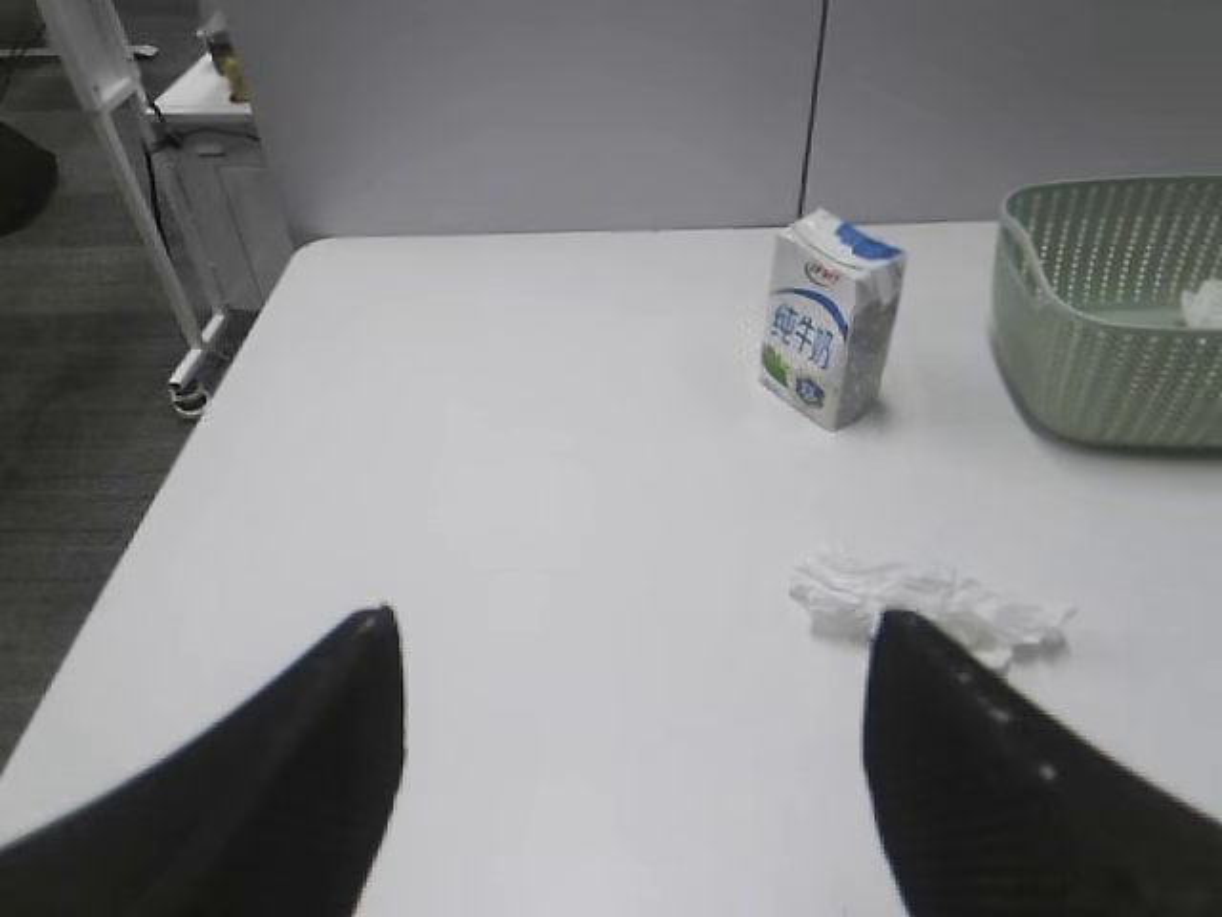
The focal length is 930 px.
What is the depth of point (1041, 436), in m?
0.536
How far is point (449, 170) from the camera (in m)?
0.693
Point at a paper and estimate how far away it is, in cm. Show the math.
Pixel: (842, 591)
Edges: (791, 584), (1065, 635)
Span in pixels = √((1065 − 791)² + (635 − 584)²) = 279 px
Real span ≈ 12.6 cm
Distance from the camera = focal length × real span ÷ span in pixels = 930 × 12.6 ÷ 279 = 42.0 cm
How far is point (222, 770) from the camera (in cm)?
8.0
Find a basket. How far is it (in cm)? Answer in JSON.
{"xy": [1100, 358], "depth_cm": 47.1}
